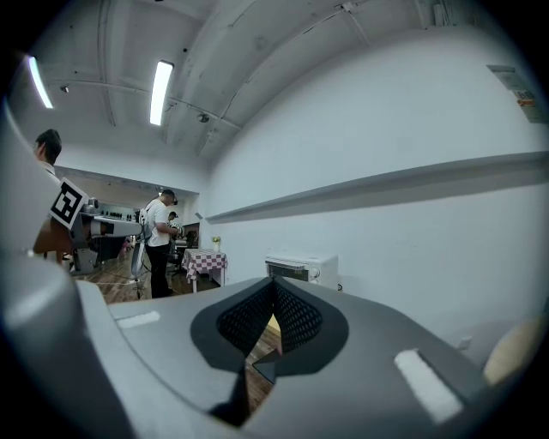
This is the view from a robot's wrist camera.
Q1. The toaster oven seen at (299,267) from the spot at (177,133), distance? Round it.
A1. Close to 12ft.

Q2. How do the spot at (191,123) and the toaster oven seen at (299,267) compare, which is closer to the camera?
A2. the toaster oven seen at (299,267)

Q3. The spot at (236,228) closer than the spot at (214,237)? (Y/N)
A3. Y

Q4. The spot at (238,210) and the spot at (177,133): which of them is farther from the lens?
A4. That would be the spot at (177,133).

